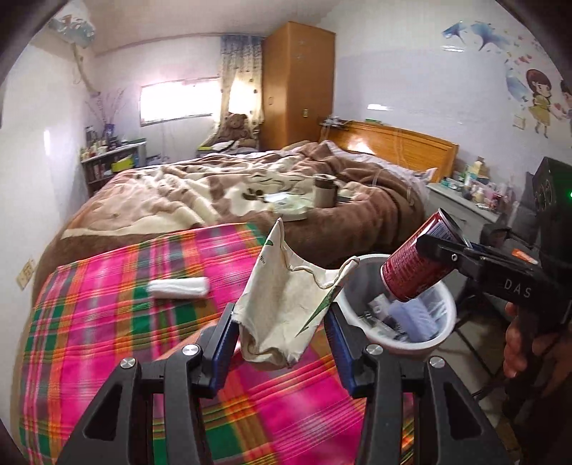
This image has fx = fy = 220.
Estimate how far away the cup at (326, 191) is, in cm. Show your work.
True span ≈ 8.3 cm
Opposite edges: (315, 191), (337, 192)
Span in pixels = √((337 − 315)² + (192 − 191)²) = 22 px
Depth = focal length × true span / span in pixels = 220 × 8.3 / 22 = 83.0 cm
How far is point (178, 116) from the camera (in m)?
2.010
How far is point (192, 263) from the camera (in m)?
0.393
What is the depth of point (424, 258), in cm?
15.5
